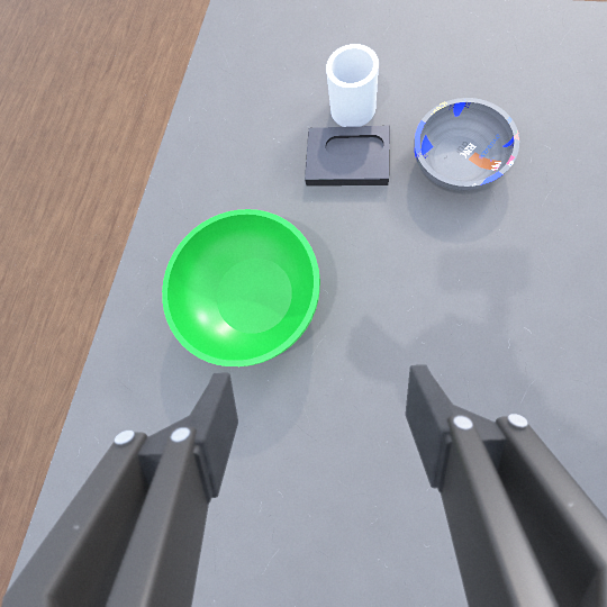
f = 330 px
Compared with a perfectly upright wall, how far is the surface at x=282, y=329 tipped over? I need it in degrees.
about 52 deg
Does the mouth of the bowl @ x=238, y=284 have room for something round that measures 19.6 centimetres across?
no
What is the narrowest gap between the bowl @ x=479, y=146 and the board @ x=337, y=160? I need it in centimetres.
about 2.4 centimetres
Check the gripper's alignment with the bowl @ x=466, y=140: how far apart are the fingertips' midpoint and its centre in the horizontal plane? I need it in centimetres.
about 24.6 centimetres
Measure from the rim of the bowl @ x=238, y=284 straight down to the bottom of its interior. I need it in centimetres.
about 4.1 centimetres
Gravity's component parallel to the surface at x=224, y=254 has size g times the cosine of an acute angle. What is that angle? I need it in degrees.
about 50 deg
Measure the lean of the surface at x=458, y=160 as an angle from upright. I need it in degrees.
about 90 deg
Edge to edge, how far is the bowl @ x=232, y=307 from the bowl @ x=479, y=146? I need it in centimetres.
about 12.9 centimetres
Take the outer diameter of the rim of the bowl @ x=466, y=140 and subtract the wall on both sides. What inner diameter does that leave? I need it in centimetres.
about 8.3 centimetres
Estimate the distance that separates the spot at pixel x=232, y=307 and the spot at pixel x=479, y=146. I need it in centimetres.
about 29.1 centimetres
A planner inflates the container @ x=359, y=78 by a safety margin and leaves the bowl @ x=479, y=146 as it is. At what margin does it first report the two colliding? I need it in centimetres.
about 5.3 centimetres
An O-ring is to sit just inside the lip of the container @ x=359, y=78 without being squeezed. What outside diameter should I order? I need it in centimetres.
about 3.9 centimetres
